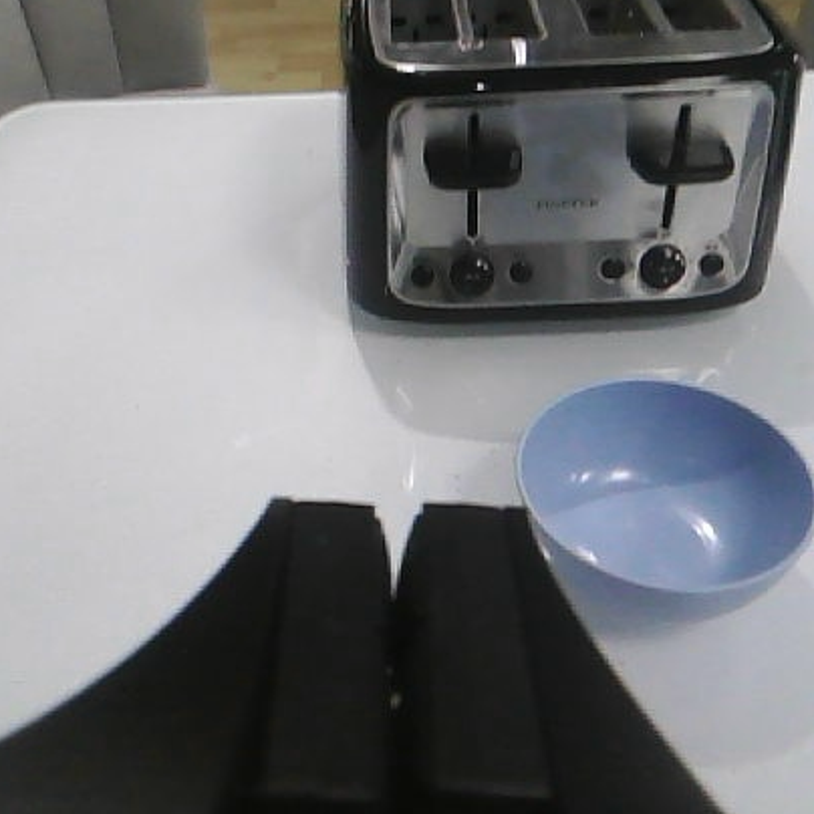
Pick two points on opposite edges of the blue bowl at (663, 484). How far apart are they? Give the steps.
True size ~ 13.4 cm
Edge pixels: (522, 438), (809, 534)
Size in pixels = sqrt((809 - 522)**2 + (534 - 438)**2) = 303 px
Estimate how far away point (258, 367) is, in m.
0.616
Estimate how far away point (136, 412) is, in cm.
58.7
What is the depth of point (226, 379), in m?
0.609
